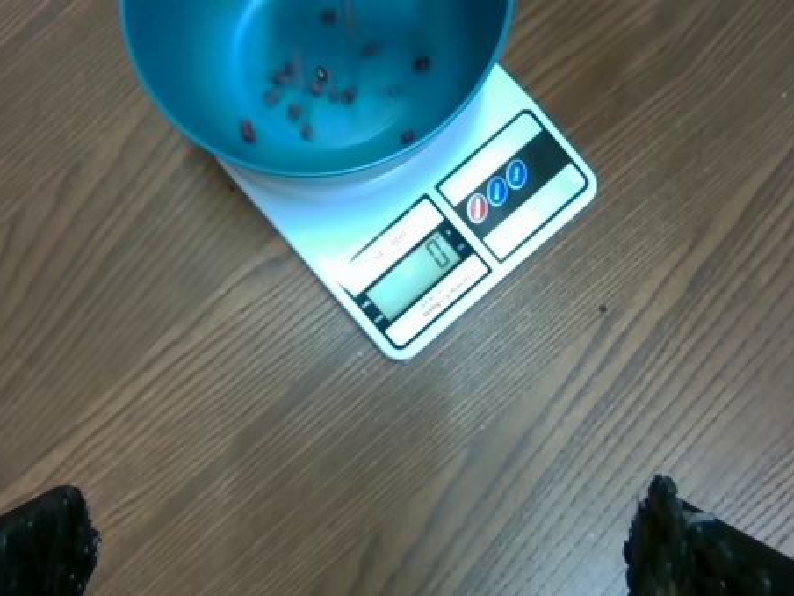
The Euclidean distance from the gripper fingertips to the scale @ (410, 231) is 9.2 in.
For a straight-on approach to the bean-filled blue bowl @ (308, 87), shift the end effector 1.3 in left and 1.9 in up.
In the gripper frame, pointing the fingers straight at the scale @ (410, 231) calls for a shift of 0.9 in right and 0.9 in down.
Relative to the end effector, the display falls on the right.
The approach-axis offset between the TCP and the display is 8.8 in.
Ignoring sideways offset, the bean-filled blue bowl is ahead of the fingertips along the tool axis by 10.2 in.
